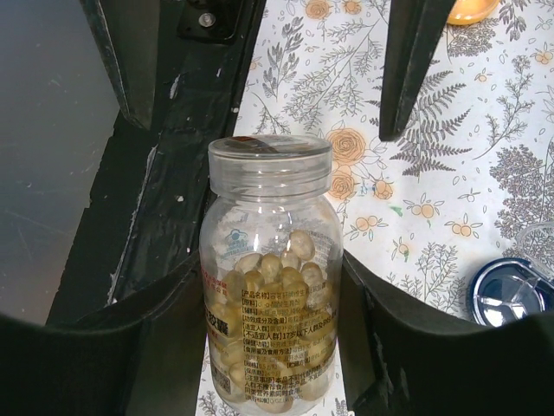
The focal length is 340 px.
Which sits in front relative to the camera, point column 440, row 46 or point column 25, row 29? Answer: point column 440, row 46
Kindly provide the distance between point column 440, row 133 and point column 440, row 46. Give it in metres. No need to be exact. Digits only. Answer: 0.10
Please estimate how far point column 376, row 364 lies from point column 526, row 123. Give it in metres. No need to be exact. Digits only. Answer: 0.35
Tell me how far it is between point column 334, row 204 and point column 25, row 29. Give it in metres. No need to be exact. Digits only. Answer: 0.44
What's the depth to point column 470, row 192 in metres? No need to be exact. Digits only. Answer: 0.31
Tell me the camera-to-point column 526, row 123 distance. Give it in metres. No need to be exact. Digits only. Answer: 0.32
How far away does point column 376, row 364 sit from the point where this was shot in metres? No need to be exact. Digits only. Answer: 0.08
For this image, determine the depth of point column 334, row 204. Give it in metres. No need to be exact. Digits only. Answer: 0.32
